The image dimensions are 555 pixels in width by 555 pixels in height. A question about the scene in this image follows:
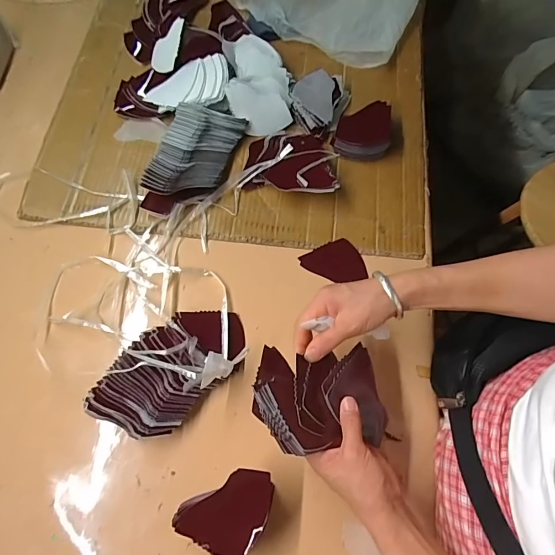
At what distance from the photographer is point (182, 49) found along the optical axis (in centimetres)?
61.9

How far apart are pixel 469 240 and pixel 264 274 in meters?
0.838

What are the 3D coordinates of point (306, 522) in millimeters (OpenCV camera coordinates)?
(33, 277, 434)

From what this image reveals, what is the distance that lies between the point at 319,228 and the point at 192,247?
0.189 metres

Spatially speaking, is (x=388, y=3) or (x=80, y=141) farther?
(x=388, y=3)

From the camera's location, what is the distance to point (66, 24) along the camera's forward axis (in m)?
0.729

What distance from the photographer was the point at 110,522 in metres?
0.433

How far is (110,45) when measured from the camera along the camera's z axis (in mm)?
694

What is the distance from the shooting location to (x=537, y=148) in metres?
1.331

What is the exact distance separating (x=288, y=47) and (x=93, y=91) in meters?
0.354

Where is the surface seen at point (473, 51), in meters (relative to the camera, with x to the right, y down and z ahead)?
(0.719, -0.831, 1.408)

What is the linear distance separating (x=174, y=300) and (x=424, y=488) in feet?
1.284

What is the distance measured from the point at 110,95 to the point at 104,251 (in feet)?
0.929

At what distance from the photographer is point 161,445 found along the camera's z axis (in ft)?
1.521

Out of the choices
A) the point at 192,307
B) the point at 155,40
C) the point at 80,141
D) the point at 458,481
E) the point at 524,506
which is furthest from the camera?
the point at 155,40

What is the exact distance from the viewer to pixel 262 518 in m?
0.390

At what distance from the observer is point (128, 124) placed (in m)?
0.627

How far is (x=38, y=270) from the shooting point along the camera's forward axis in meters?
0.546

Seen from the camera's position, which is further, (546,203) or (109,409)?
(546,203)

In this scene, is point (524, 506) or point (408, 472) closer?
point (524, 506)

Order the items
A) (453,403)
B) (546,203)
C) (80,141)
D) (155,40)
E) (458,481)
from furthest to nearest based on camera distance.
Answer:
(546,203) → (155,40) → (80,141) → (453,403) → (458,481)

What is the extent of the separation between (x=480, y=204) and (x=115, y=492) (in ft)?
4.366

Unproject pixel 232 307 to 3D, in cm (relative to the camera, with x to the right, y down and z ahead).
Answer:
(-6.2, 4.0, 52.5)
